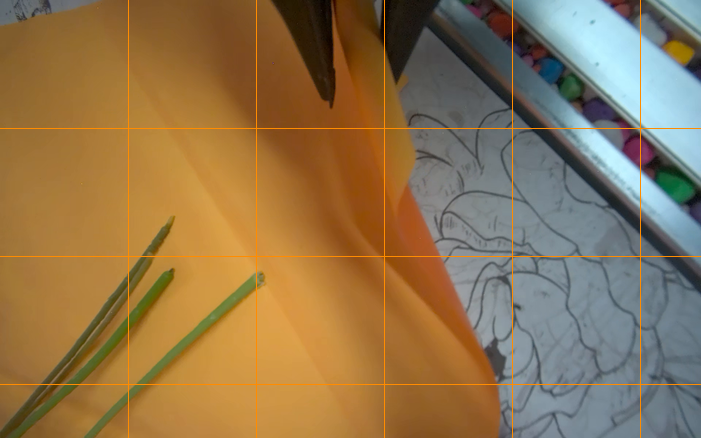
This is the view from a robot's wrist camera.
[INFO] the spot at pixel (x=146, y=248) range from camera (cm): 15.8
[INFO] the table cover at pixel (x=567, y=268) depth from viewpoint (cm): 9.7
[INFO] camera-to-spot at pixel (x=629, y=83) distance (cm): 9.0
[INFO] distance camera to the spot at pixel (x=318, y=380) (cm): 12.7
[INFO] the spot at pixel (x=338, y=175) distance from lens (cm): 12.1
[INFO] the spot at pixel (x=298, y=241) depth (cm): 12.8
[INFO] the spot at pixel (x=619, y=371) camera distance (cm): 9.4
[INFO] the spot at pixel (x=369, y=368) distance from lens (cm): 12.0
